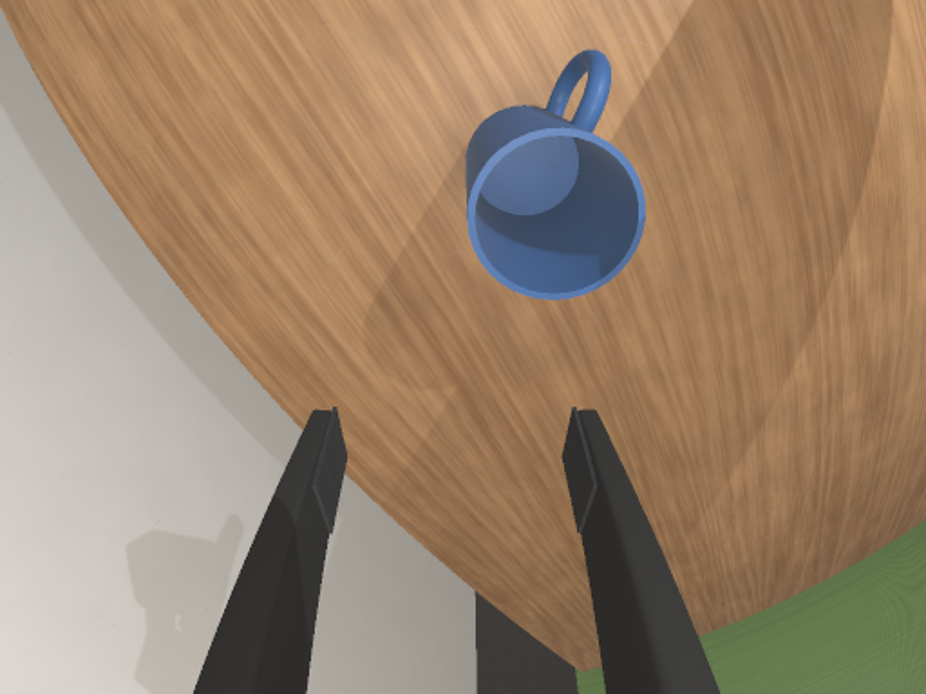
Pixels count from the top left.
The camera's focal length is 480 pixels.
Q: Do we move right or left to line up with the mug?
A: Right.
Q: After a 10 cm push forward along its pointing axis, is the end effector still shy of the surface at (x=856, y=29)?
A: Yes.
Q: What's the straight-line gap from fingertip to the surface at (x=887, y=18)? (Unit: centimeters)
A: Approximately 41.1 cm.
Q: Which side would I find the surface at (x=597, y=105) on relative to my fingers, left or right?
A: Right.
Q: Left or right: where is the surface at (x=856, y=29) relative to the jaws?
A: Right.
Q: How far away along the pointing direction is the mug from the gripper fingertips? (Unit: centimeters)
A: Approximately 20.3 cm.
